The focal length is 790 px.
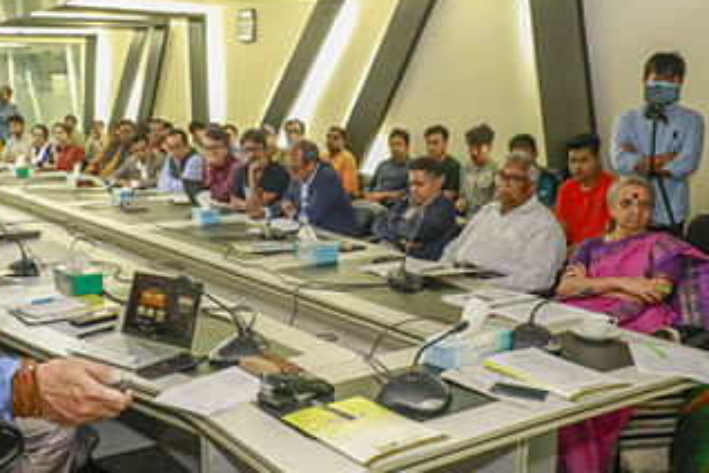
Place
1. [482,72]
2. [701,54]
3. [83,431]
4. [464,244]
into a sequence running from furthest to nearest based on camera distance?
1. [482,72]
2. [701,54]
3. [464,244]
4. [83,431]

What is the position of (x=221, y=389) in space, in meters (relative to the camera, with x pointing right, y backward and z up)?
(-0.33, -1.95, -0.38)

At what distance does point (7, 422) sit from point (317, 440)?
966mm

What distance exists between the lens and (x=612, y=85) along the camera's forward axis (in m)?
6.35

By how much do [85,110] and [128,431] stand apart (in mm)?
13146

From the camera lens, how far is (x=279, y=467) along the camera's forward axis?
5.16ft

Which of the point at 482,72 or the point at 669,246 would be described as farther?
the point at 482,72

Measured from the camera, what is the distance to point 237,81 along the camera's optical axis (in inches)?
429

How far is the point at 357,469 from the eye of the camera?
1.58 meters

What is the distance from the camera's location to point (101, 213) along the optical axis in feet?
16.6

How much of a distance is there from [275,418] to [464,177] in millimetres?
4893

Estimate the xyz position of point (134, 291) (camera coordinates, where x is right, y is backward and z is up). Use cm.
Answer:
(-66, -234, -16)

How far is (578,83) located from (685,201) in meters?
1.91

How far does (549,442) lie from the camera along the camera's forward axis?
8.97 ft

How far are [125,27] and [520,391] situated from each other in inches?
478

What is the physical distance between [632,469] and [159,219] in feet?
9.81

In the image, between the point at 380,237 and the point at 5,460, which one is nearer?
the point at 5,460

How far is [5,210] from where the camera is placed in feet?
18.5

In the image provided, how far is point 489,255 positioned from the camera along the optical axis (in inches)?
142

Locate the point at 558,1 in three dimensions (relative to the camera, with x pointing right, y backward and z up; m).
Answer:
(1.57, -6.34, 1.83)

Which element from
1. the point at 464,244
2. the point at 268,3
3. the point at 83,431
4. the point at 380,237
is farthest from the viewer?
the point at 268,3

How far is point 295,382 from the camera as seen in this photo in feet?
6.29

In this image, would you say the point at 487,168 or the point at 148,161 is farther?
the point at 148,161
